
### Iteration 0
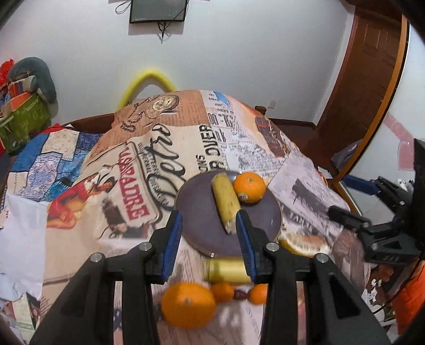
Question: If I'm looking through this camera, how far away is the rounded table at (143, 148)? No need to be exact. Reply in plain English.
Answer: Estimated at 38 cm.


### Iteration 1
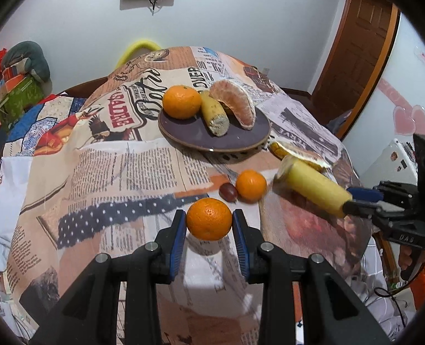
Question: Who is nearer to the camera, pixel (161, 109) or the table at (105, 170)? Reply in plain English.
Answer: The table at (105, 170) is closest.


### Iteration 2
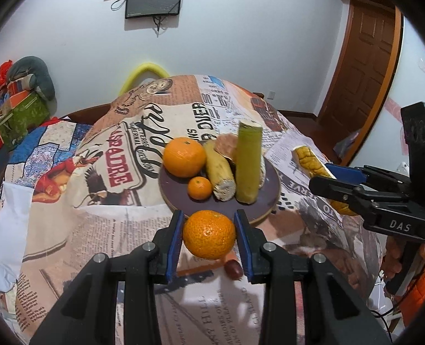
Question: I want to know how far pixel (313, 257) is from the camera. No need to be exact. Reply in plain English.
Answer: Roughly 6 cm from the viewpoint.

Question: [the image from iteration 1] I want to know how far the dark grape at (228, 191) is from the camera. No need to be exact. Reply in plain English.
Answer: Roughly 20 cm.

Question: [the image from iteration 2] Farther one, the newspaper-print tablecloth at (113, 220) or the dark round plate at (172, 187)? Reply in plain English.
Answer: The dark round plate, I'd say.

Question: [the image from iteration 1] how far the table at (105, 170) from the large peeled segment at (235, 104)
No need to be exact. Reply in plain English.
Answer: I get 23 cm.

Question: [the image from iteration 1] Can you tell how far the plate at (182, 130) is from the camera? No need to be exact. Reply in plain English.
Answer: Around 27 cm.

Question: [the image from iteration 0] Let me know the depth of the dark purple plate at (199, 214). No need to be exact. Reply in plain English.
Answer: Maybe 29 cm.

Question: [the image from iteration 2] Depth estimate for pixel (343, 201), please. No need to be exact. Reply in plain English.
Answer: It's 11 cm away.

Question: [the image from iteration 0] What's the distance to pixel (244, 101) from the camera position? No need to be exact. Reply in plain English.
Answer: The depth is 159 cm.

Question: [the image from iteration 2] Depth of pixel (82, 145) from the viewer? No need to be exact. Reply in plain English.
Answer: The depth is 39 cm.

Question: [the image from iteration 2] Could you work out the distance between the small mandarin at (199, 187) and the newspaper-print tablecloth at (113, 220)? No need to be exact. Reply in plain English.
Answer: About 13 cm apart.

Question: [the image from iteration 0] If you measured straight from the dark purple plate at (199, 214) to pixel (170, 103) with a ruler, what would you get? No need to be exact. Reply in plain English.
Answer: roughly 42 cm

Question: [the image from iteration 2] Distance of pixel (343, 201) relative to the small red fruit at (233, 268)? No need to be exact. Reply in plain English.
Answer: Best guess: 13 cm.

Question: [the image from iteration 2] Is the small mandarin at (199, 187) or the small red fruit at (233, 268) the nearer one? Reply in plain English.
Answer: The small red fruit, I think.

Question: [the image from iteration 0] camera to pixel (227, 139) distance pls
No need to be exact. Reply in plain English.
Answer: Around 50 cm.

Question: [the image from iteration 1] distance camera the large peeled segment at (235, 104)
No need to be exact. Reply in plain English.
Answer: It's 27 cm away.

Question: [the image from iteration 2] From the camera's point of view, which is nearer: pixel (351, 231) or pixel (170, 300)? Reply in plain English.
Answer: Should be pixel (170, 300).

